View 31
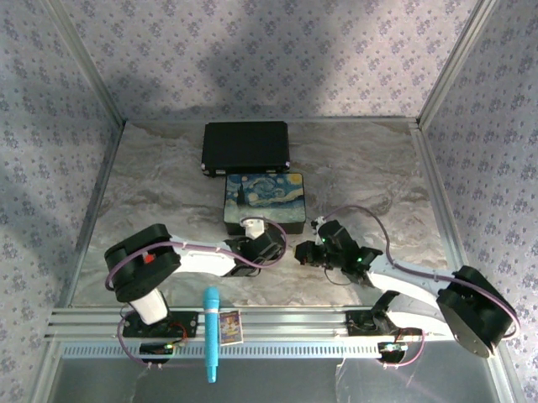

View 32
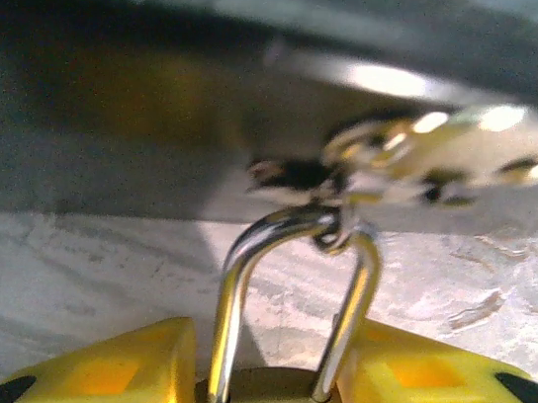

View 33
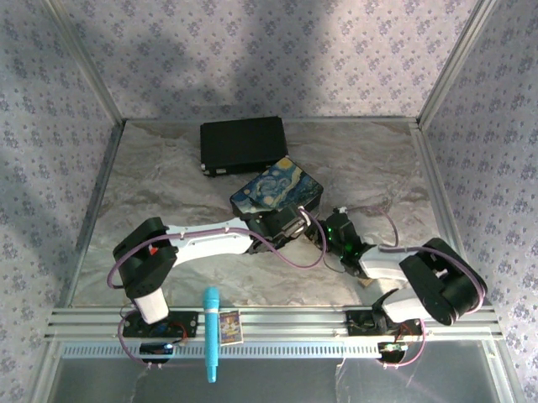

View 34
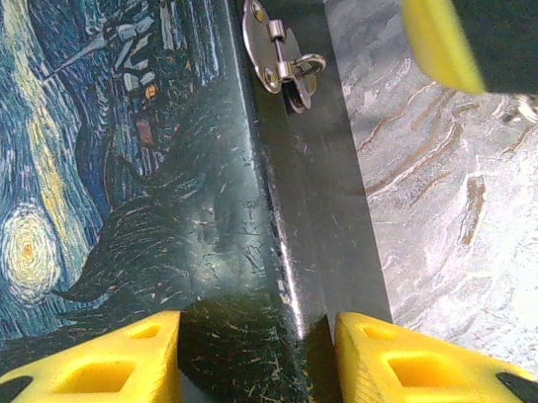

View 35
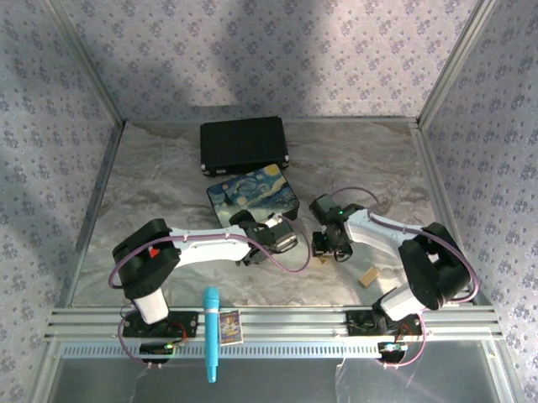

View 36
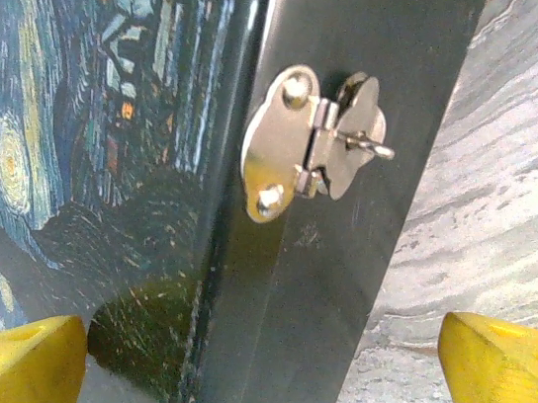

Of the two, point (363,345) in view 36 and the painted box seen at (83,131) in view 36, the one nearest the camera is the painted box seen at (83,131) in view 36.
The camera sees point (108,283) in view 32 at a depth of 9.2 cm.
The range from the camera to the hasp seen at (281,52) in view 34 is 8.4 cm.
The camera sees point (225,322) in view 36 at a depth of 6.5 cm.
